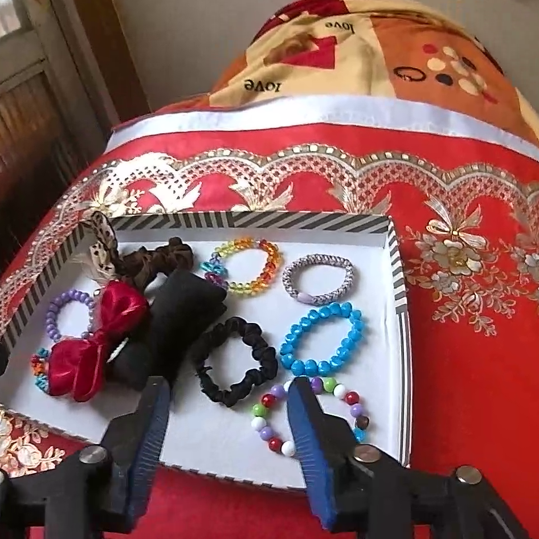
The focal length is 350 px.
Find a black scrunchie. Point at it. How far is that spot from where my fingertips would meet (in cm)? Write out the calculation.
Where the fingertips would meet: at (225, 395), depth ~ 12.9 cm
Black scrunchie: at (249, 332), depth ~ 26.2 cm
Ahead = object depth - fingertip depth = 26.2 - 12.9 = 13.3 cm
Right of the fingertips ~ 1.9 cm
Down from the fingertips ~ -1.1 cm
Straight-line distance = sqrt(ahead**2 + right**2 + down**2) = sqrt(13.3**2 + 1.9**2 + (-1.1)**2) = 13.5 cm
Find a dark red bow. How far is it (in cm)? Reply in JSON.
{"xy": [78, 363], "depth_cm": 23.6}
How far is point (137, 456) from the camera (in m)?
0.082
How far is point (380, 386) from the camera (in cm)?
22.0
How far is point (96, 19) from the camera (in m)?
0.557
